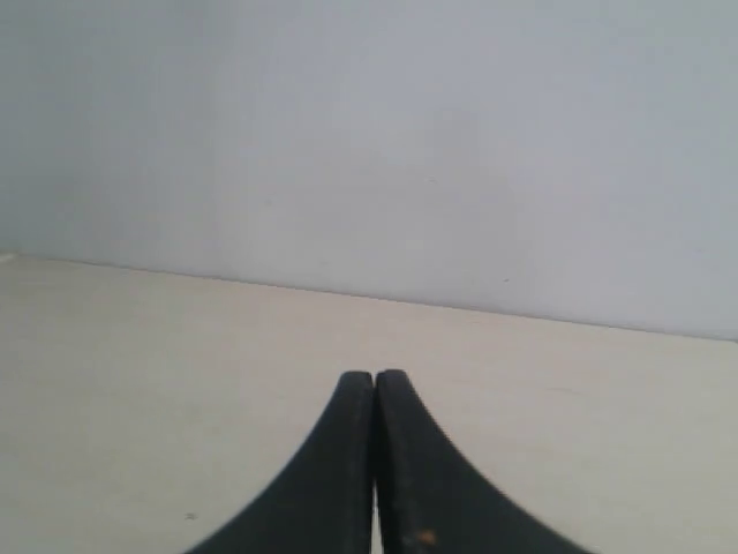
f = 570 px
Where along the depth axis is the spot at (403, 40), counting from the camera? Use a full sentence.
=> The spot at (403, 40) is at a depth of 23.7in.
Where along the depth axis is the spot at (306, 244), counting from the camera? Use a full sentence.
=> The spot at (306, 244) is at a depth of 28.9in.
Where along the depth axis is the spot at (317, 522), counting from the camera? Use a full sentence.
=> The spot at (317, 522) is at a depth of 2.6in.
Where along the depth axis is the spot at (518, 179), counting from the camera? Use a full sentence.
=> The spot at (518, 179) is at a depth of 25.0in.
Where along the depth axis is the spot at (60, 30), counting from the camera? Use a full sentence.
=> The spot at (60, 30) is at a depth of 27.3in.
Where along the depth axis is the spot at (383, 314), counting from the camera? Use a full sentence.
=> The spot at (383, 314) is at a depth of 27.8in.
